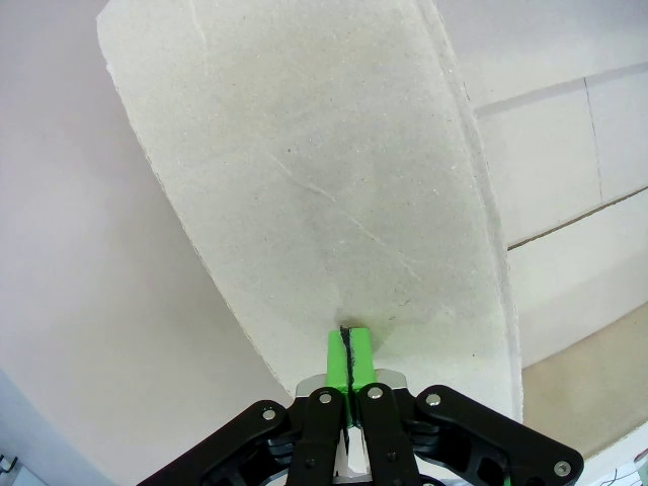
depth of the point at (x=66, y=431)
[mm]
It's about 325mm away.
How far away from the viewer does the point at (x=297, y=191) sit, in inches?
The point at (x=297, y=191) sits about 4.7in away.
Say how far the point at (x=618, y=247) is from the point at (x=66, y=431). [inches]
Close to 23.4in.
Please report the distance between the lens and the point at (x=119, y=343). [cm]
Maybe 25.9cm.
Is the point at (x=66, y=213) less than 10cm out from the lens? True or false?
False.
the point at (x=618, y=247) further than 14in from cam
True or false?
False.
